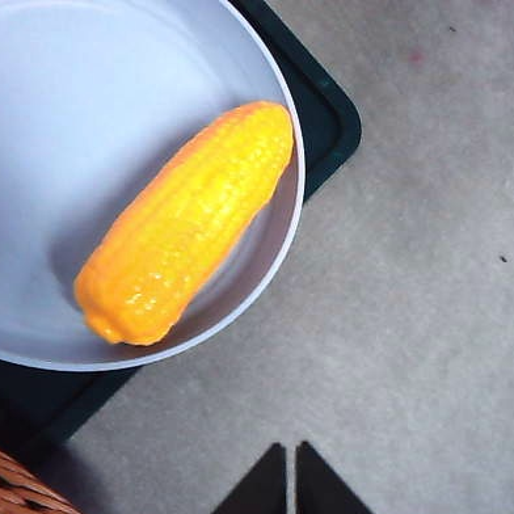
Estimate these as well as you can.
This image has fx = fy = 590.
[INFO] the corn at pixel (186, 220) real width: 2 in
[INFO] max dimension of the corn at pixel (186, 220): 5 in
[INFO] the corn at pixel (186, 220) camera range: 10 in
